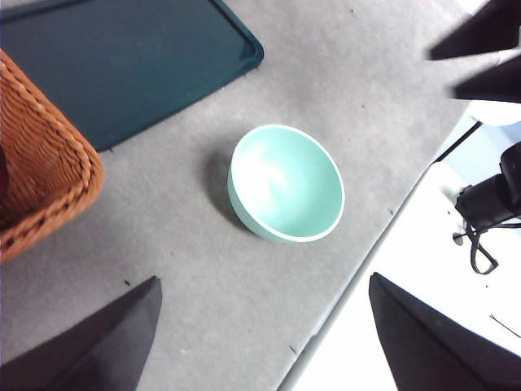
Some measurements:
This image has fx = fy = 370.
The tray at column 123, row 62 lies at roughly 37.9 cm from the camera.
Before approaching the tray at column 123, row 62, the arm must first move 14.7 cm left and 6.6 cm up.
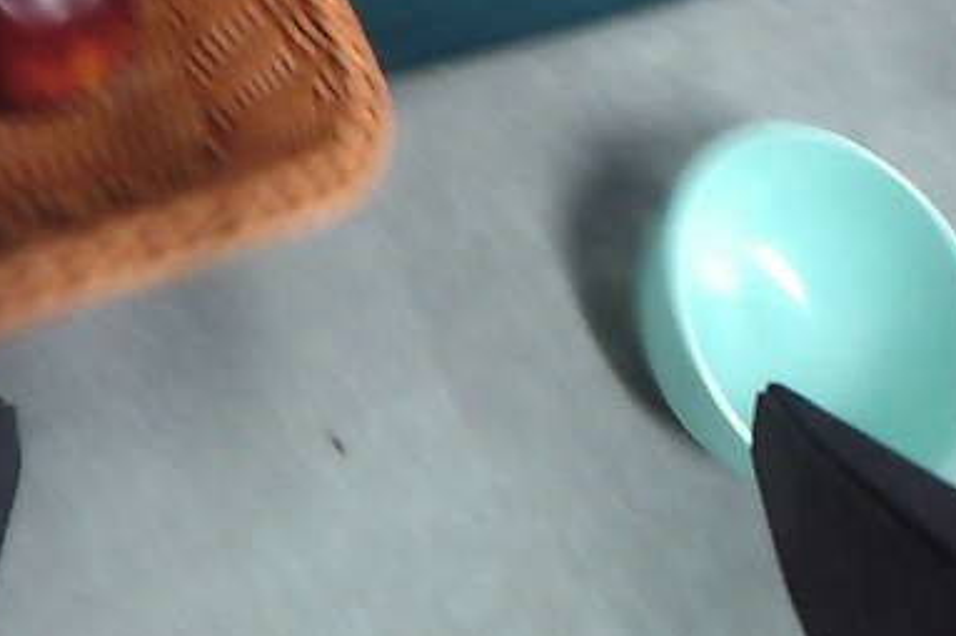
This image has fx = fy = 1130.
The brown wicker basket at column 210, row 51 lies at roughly 35.0 cm from the camera.
